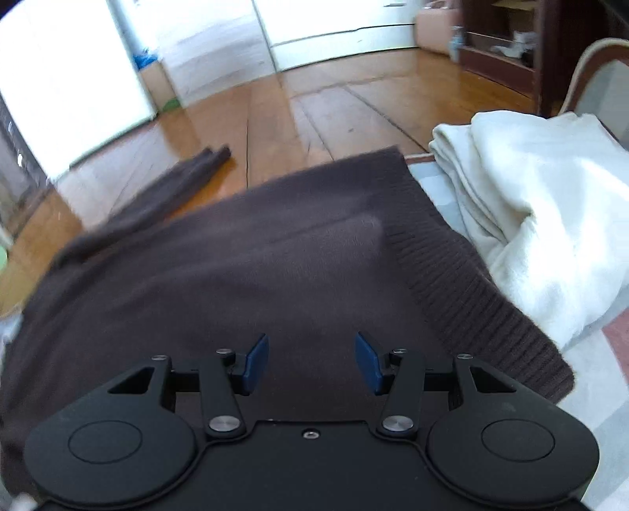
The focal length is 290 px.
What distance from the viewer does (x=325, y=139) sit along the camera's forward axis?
17.78 inches

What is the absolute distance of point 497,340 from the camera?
0.160 metres

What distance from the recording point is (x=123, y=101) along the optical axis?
1.091 meters

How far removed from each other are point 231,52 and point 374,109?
94.0 centimetres

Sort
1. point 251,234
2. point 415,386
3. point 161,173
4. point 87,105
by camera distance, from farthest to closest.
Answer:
point 87,105 → point 161,173 → point 251,234 → point 415,386

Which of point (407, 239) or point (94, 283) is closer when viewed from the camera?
point (407, 239)

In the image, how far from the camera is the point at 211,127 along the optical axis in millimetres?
698

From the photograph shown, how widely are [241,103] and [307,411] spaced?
35.65 inches

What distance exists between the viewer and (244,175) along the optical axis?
443mm

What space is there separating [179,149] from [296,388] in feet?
2.286

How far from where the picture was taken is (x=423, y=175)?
32.0 centimetres

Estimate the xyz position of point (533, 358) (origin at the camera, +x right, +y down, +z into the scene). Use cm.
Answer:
(13.6, 4.9, 13.7)

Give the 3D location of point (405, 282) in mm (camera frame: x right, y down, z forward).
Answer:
(77, 4, 229)

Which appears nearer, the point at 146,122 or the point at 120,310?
the point at 120,310

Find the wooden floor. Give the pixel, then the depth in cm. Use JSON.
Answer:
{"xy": [334, 98], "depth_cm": 58.9}

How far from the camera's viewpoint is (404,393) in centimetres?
7.0

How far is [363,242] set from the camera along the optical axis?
26.2cm

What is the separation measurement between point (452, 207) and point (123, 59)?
158.9 cm
